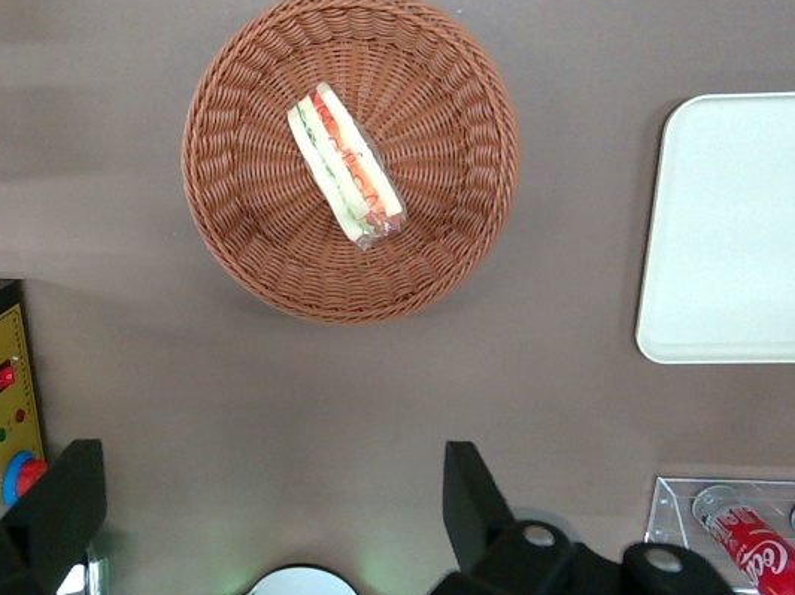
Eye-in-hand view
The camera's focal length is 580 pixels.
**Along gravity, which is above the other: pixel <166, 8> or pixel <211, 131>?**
Pixel <211, 131> is higher.

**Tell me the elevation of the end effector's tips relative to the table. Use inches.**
The drop is 16.7 in.

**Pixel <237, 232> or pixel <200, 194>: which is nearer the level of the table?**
Pixel <237, 232> is lower.

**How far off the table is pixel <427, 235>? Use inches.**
It's 0.6 in up.

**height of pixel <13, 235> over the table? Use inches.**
It's 0.0 in up.

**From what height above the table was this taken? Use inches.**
The camera is at 22.2 in.

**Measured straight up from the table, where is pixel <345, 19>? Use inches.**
Its height is 1.5 in.

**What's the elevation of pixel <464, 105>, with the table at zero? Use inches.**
Its height is 1.0 in.

